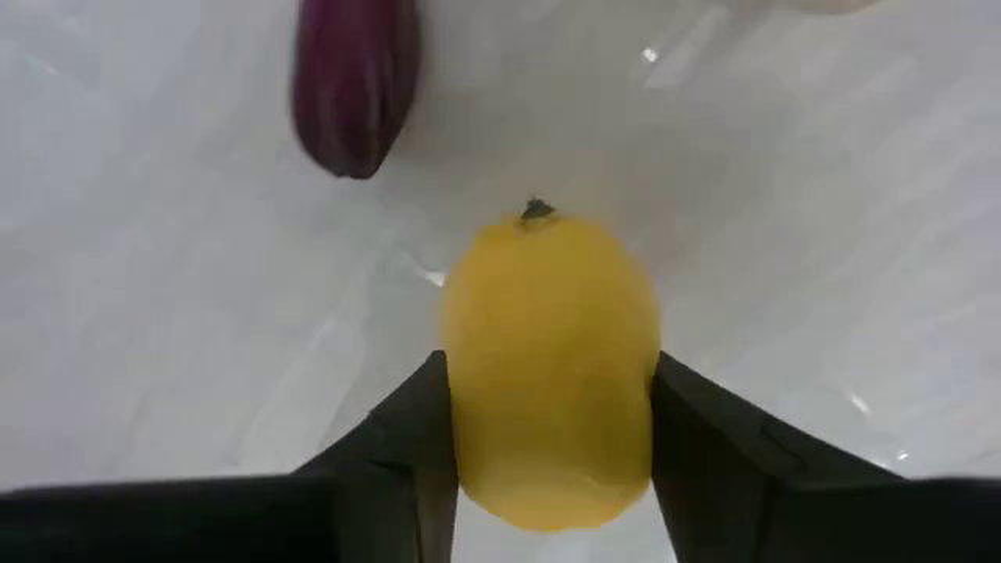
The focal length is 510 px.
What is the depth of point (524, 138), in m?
0.12
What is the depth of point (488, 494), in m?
0.09
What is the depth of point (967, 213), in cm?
12.1
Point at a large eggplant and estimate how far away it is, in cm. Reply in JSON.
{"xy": [360, 33], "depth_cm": 9.3}
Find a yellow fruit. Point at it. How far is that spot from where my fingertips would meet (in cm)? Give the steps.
Where the fingertips would meet: at (550, 370), depth ≈ 10.9 cm
Yellow fruit: at (551, 313), depth ≈ 8.7 cm
Forward = object depth - fingertip depth = 8.7 - 10.9 = -2.2 cm
Right of the fingertips ≈ -0.2 cm
Down from the fingertips ≈ -1.3 cm
Straight-line distance = √(forward² + right² + down²) = √((-2.2)² + (-0.2)² + (-1.3)²) = 2.6 cm
